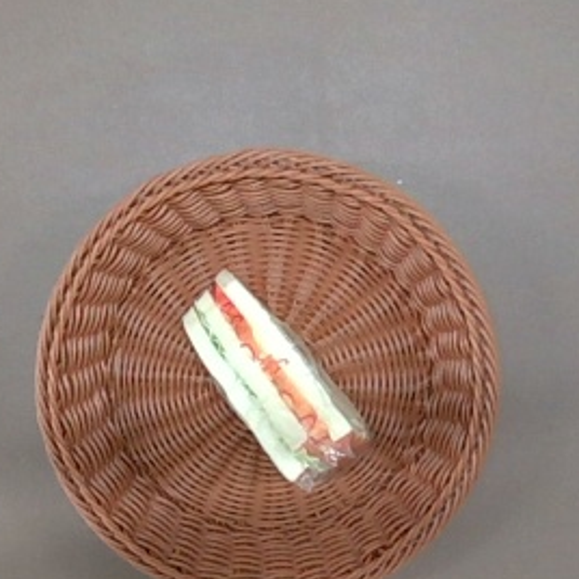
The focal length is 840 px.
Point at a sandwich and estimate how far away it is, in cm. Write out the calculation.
Pixel: (273, 381)
Edges: (231, 407), (305, 350)
Apparent size = √((305 - 231)² + (407 - 350)²) = 93 px
Real size ≈ 5.4 cm
Distance from the camera = focal length · real size / apparent size = 840 · 5.4 / 93 = 48.8 cm
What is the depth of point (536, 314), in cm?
57.5
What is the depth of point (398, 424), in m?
0.57
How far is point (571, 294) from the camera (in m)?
0.57
